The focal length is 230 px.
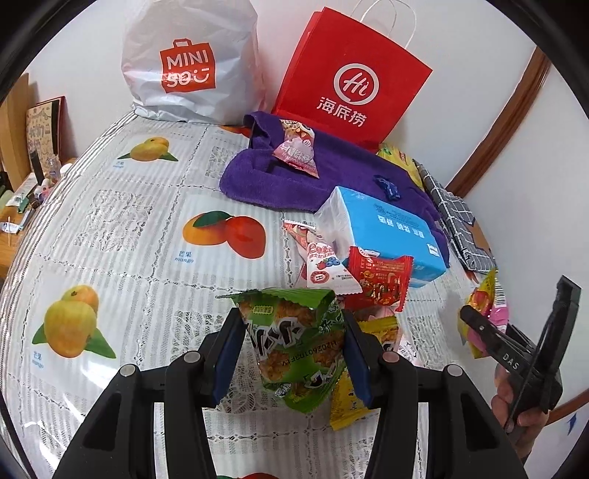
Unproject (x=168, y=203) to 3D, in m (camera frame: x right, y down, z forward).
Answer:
(-0.126, -0.054, 0.206)

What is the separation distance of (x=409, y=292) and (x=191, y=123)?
426 mm

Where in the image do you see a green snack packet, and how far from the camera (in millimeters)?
[294, 342], 97 millimeters

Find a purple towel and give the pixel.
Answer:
(279, 177)

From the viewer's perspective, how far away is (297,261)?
22.6cm

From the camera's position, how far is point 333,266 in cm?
16.9

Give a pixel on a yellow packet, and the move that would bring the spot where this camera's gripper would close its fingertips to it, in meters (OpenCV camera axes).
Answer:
(378, 328), offset (0.061, 0.015, 0.011)

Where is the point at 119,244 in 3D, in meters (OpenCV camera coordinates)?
(-0.154, -0.010, 0.161)

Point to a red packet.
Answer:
(378, 280)

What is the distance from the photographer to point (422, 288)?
0.28m

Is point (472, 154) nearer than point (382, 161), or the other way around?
point (382, 161)

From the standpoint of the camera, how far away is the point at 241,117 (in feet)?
1.11

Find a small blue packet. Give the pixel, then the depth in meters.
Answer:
(386, 186), 0.385 meters

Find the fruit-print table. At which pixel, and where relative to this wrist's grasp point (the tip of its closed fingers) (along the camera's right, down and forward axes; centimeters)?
(110, 228), offset (-17.1, -6.1, 3.4)

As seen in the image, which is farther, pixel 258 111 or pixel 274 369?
pixel 258 111

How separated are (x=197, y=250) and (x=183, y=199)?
0.07 m

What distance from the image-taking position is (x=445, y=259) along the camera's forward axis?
0.34 meters

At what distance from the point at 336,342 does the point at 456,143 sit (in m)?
0.77

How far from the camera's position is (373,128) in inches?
14.61

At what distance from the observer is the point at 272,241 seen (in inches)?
9.00

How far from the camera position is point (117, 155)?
8.43 inches

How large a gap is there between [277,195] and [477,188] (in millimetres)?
765

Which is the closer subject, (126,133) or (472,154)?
(126,133)
